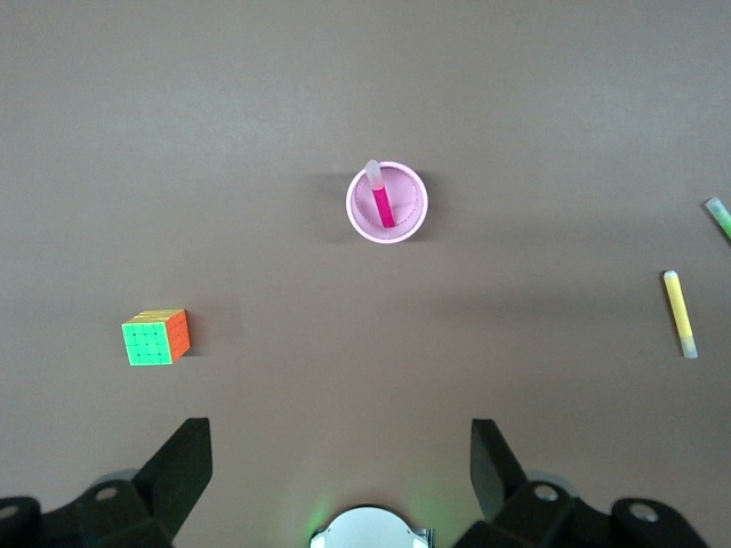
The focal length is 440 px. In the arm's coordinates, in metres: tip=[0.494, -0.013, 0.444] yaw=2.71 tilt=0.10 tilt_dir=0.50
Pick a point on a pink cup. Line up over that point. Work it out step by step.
Pink cup: at (408, 208)
Going straight down, the gripper lands at: (381, 268)
Offset right in the picture ≈ 0.037 m
Offset up in the picture ≈ 0.081 m
Picture right, in the arm's axes = (cos(yaw), sin(yaw)) = (cos(2.71), sin(2.71)) = (-0.908, 0.418)
Picture up, in the arm's axes = (-sin(yaw), cos(yaw)) = (-0.418, -0.908)
Move = offset right × picture right + offset up × picture up = 0.037 × (-0.908, 0.418) + 0.081 × (-0.418, -0.908) = (-0.067, -0.058) m
New position = tip + move = (0.494, -0.013) + (-0.067, -0.058) = (0.427, -0.071) m
Distance to move = √((-0.067)² + (-0.058)²) = 0.089 m
Lined up already (within 0.02 m)? 0.089 ≥ 0.02, so no
